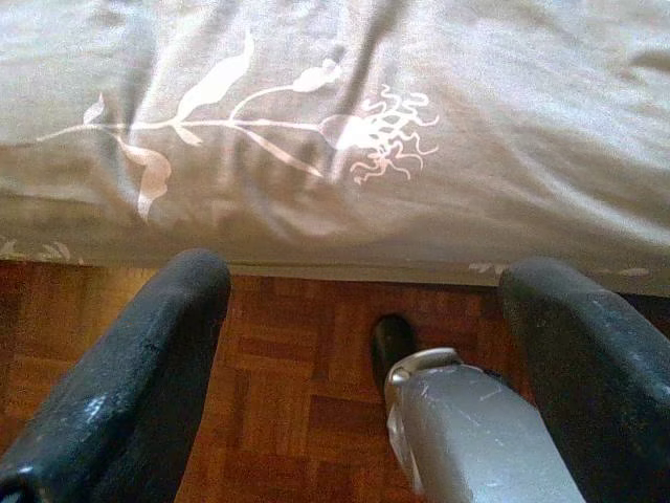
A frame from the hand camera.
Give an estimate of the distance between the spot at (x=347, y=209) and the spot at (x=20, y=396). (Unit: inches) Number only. 30.6
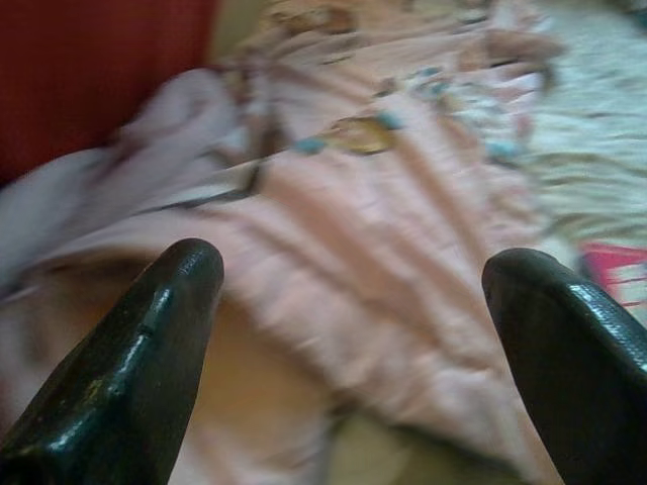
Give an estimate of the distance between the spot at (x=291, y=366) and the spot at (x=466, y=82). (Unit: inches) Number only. 18.9
